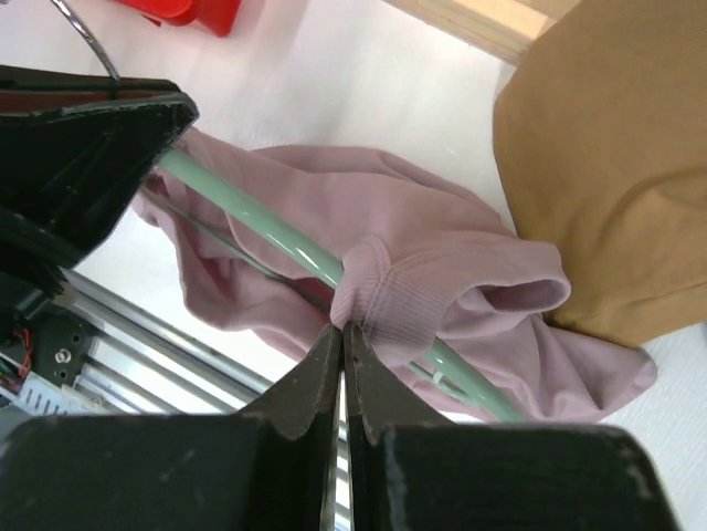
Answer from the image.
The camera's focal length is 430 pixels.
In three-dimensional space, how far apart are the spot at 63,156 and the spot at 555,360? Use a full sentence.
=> Measured point to point, the spot at 63,156 and the spot at 555,360 are 29.7 cm apart.
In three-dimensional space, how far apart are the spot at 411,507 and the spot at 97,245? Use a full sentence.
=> Measured point to point, the spot at 411,507 and the spot at 97,245 are 19.0 cm apart.
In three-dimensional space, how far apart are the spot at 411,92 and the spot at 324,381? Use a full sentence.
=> Measured point to point, the spot at 411,92 and the spot at 324,381 are 29.5 cm apart.
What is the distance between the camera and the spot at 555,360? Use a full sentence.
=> From the viewpoint of this photo, the spot at 555,360 is 29.2 cm away.
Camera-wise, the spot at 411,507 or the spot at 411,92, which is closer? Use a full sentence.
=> Of the spot at 411,507 and the spot at 411,92, nearest the camera position is the spot at 411,507.
